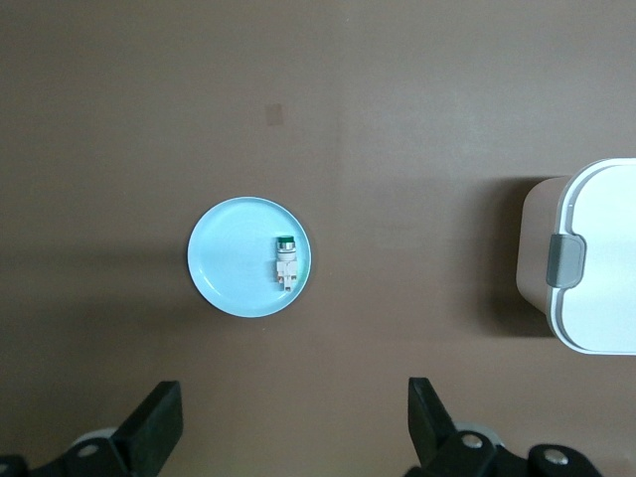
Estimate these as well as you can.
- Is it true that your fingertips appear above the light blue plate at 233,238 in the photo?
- No.
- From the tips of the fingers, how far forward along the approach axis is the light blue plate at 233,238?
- That'd be 42.7 cm.
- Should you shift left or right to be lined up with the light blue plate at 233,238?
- Should be left.
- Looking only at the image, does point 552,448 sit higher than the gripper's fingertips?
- No.
